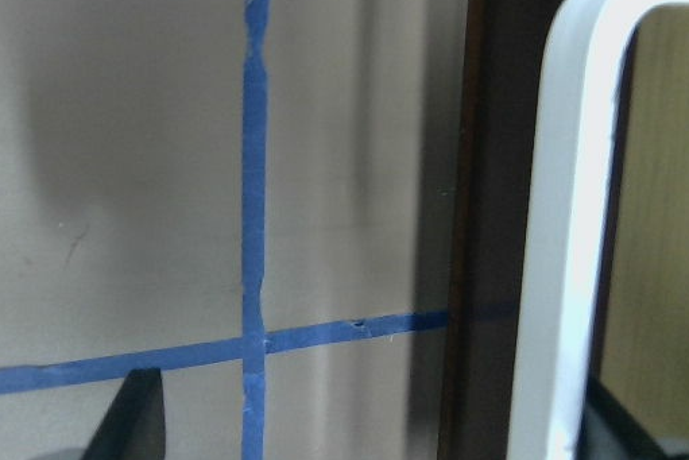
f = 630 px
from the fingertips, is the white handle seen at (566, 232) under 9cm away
Yes
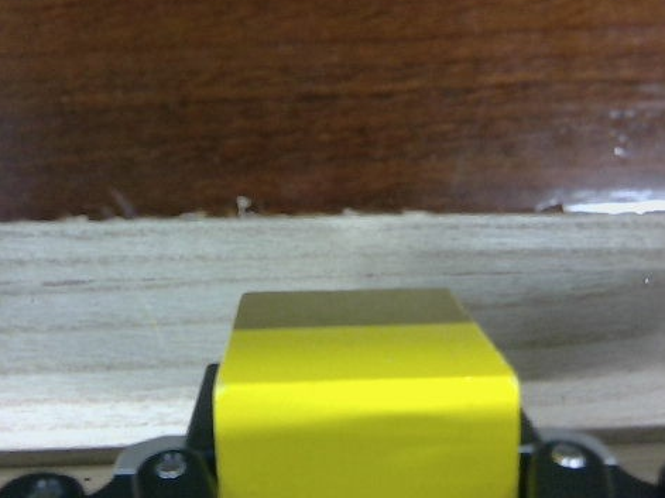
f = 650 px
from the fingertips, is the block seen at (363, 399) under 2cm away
No
